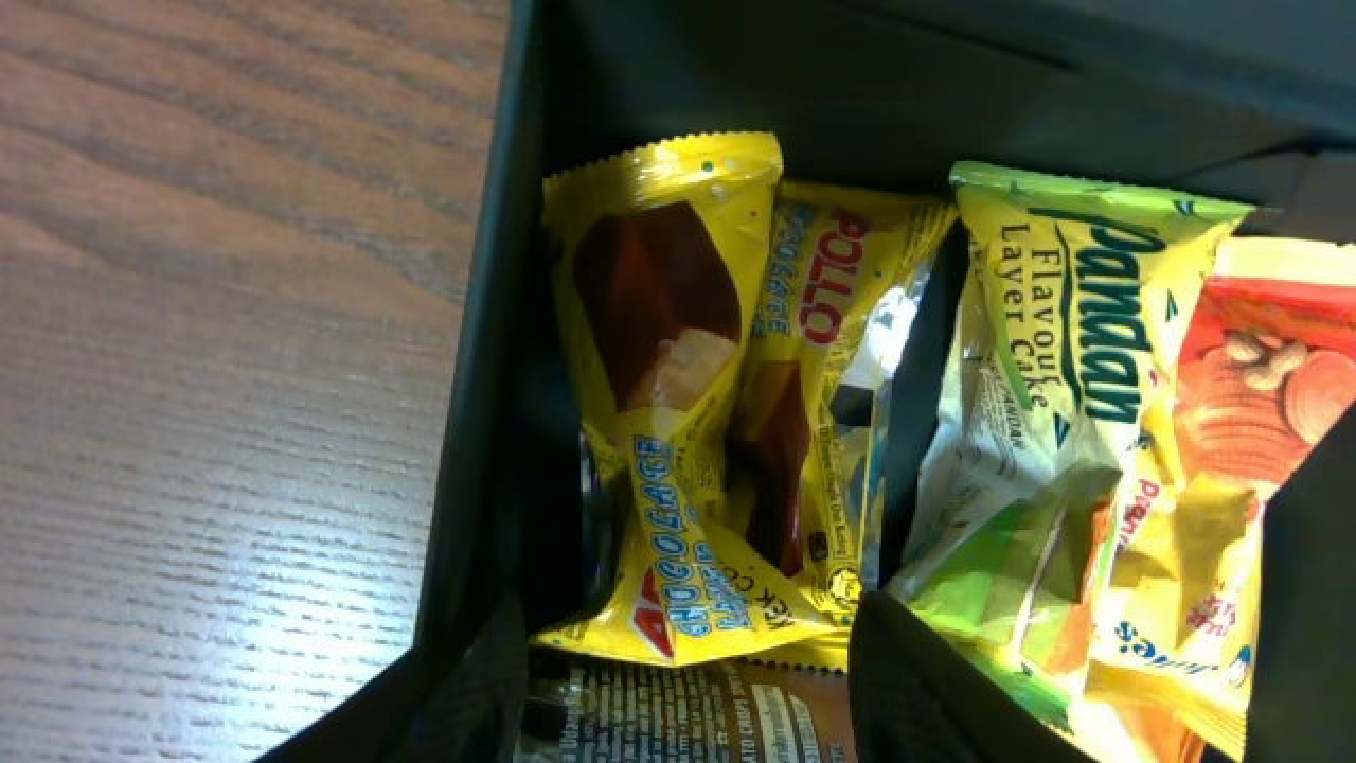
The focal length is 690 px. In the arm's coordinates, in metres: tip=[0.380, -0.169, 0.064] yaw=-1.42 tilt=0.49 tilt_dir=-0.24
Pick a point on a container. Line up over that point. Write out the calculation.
Container: at (1189, 96)
Spot straight below the gripper: (650, 576)
Error right in the picture ≈ 0.074 m
Error up in the picture ≈ 0.077 m
Picture right, in the arm's axes = (cos(yaw), sin(yaw)) = (cos(-1.42), sin(-1.42)) = (0.150, -0.989)
Picture up, in the arm's axes = (-sin(yaw), cos(yaw)) = (0.989, 0.150)
Move = error right × picture right + error up × picture up = 0.074 × (0.150, -0.989) + 0.077 × (0.989, 0.150) = (0.087, -0.062) m
Goal = tip + move = (0.380, -0.169) + (0.087, -0.062) = (0.467, -0.231) m
Length of the move = √(0.087² + (-0.062)²) = 0.107 m
Lined up before moving (within 0.02 m)? 0.107 ≥ 0.02, so no
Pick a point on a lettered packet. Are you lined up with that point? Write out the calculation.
Lettered packet: at (1090, 251)
Spot straight below the gripper: (650, 576)
Error right in the picture ≈ 0.084 m
Error up in the picture ≈ 0.060 m
Picture right, in the arm's axes = (cos(yaw), sin(yaw)) = (cos(-1.42), sin(-1.42)) = (0.150, -0.989)
Picture up, in the arm's axes = (-sin(yaw), cos(yaw)) = (0.989, 0.150)
Move = error right × picture right + error up × picture up = 0.084 × (0.150, -0.989) + 0.060 × (0.989, 0.150) = (0.072, -0.074) m
Goal = tip + move = (0.380, -0.169) + (0.072, -0.074) = (0.452, -0.243) m
Length of the move = √(0.072² + (-0.074)²) = 0.103 m
Lined up (within 0.02 m)? 0.103 ≥ 0.02, so no
